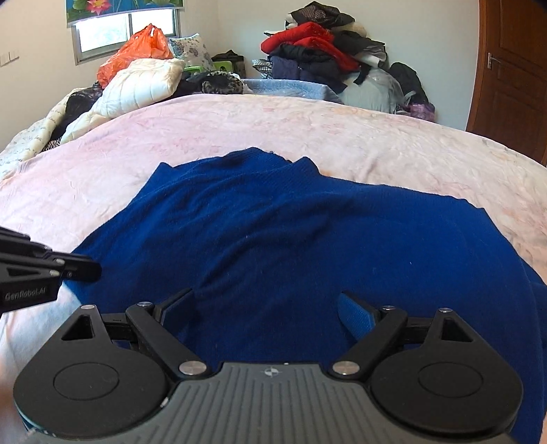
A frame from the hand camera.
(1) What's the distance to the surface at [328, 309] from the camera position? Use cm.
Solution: 16.2 cm.
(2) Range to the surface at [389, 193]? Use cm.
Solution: 25.7 cm.
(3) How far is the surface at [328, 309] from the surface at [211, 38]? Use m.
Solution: 3.093 m.
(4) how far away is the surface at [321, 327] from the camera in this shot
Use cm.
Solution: 15.2 cm.
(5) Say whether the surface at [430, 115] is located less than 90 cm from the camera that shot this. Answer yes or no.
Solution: No.
